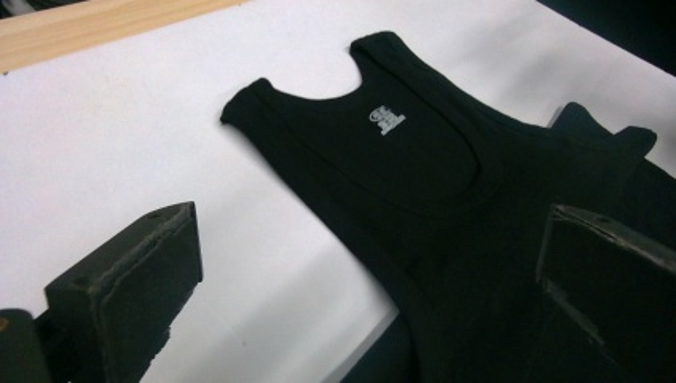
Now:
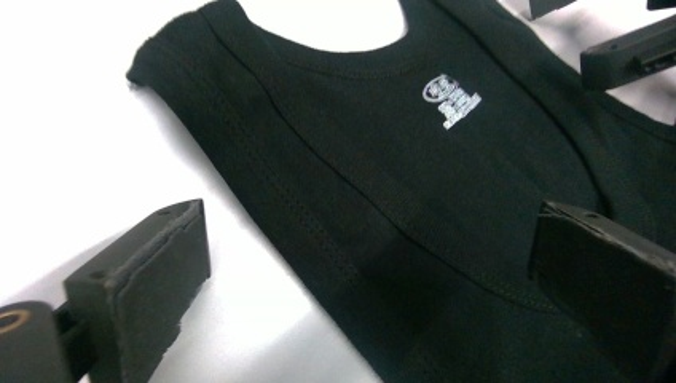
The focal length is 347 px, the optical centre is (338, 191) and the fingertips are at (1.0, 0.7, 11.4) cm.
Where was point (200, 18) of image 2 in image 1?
[251, 89]
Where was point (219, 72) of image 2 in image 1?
[262, 114]
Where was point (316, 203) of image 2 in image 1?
[311, 171]
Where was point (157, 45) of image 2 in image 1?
[233, 103]
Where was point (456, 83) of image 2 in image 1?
[389, 110]
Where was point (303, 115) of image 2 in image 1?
[303, 132]
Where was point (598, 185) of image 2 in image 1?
[478, 160]
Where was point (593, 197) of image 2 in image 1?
[474, 166]
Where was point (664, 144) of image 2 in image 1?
[525, 135]
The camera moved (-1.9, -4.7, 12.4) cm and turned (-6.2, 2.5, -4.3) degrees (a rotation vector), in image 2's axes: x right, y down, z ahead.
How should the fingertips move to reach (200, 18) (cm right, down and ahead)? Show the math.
In image 1: (251, 89)
Lens distortion: small
With the camera's turn undone = (251, 89) rotated by (6.2, -2.5, 4.3) degrees = (241, 38)
Parallax in x = 241 - 200 = 41 px
Pixels from centre = 241 - 338 = -97 px
Depth = (focal length * move right - pixels from centre * move ahead) / parallax = (347 * (-1.9) - (-97) * 12.4) / 41 = (-659.3 - (-1202.8)) / 41 = 543.5 / 41 = 13.3 cm
Right of the camera = (x - centre x) * depth / focal length = (200 - 338) * 13.3 / 347 = -5.3 cm
Down from the camera = (y - centre y) * depth / focal length = (18 - 191) * 13.3 / 347 = -6.6 cm
From the fingertips = (right, down, depth) - fingertips = (-5.3, -6.6, 13.3) - (1.0, 0.7, 11.4) = (-6.3, -7.3, 1.9) cm
If I closed now, would that point be between the fingertips? no
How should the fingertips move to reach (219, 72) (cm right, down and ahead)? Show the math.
In image 1: (262, 114)
Lens distortion: small, but there's too little parallax to triangulate reliably
Estimated depth ≈ 12.7 cm
Right of the camera = (x - centre x) * depth / focal length = (219 - 338) * 12.7 / 347 = -4.4 cm
Down from the camera = (y - centre y) * depth / focal length = (72 - 191) * 12.7 / 347 = -4.4 cm
From the fingertips = (right, down, depth) - fingertips = (-4.4, -4.4, 12.7) - (1.0, 0.7, 11.4) = (-5.4, -5.1, 1.3) cm
If I closed now, would that point be between the fingertips? no
